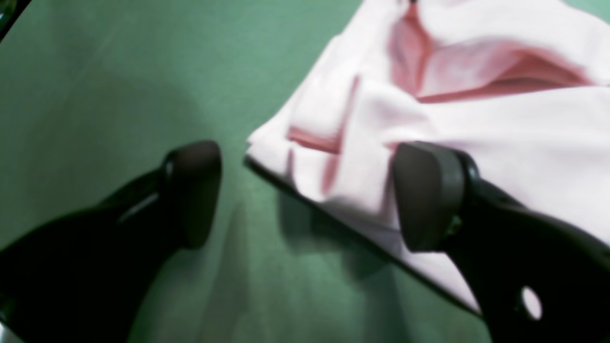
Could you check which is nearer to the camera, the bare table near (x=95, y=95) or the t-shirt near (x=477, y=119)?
Closer: the t-shirt

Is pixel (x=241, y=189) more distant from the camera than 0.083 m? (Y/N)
Y

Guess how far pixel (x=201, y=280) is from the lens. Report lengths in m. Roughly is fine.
The camera is 0.13 m from pixel (x=201, y=280).

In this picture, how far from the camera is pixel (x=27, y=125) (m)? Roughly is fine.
Roughly 0.16 m.

